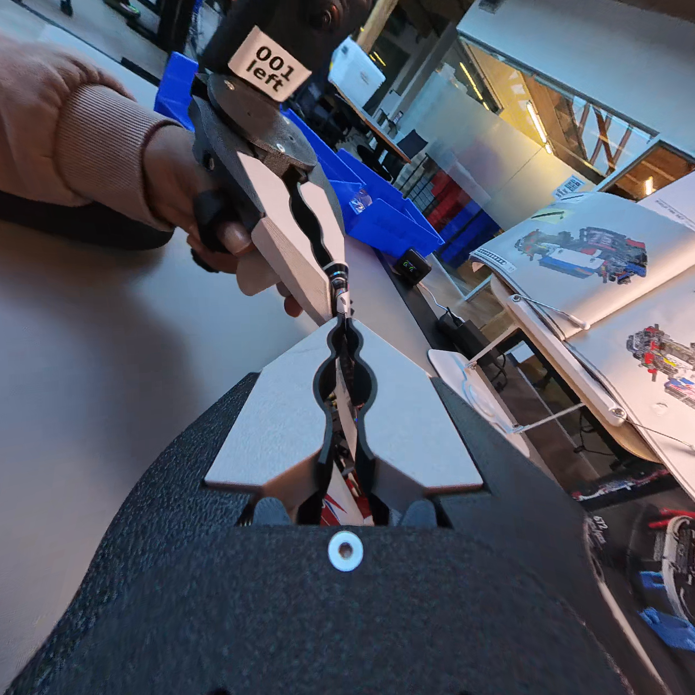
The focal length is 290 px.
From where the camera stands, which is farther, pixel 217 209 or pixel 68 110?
pixel 68 110

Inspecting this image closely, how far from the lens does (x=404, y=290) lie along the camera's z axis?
66.2 centimetres

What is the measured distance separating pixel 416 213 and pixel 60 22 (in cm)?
274.1

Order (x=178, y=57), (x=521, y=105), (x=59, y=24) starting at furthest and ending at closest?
(x=521, y=105), (x=59, y=24), (x=178, y=57)

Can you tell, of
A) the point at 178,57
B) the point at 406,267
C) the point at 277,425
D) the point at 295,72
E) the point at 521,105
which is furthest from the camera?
the point at 521,105

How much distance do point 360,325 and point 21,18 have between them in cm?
292.1

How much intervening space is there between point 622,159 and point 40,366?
5.053 metres

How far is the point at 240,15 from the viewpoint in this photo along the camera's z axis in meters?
0.148

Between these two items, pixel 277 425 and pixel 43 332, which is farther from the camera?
pixel 43 332

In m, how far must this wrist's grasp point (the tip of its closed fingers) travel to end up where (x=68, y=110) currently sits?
0.217

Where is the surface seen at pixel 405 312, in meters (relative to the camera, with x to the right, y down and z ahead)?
(0.118, -0.071, 0.590)

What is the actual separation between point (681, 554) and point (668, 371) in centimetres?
23.8

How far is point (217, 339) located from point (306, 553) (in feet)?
0.807

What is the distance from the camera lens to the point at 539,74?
12.245 ft

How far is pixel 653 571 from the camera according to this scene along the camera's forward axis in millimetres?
385

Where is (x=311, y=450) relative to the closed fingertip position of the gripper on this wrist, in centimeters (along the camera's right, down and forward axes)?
(-0.9, 4.0, -8.2)

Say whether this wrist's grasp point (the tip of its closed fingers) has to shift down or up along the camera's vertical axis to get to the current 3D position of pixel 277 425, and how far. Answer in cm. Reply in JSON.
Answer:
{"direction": "down", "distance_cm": 3.5}

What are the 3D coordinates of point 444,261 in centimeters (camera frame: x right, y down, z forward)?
(166.1, -147.5, 498.3)

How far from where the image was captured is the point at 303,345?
109 millimetres

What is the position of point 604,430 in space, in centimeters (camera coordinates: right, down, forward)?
(123.0, 40.0, 139.6)

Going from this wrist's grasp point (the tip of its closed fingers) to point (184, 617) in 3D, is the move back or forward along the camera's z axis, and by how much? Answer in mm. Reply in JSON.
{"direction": "back", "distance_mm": 110}

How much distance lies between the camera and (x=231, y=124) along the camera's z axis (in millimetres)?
152

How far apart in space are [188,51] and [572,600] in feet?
15.567

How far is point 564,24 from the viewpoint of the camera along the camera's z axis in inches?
140.73

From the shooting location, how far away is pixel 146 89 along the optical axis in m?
0.477

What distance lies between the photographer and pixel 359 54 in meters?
3.482

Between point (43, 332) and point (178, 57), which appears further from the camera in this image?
point (178, 57)
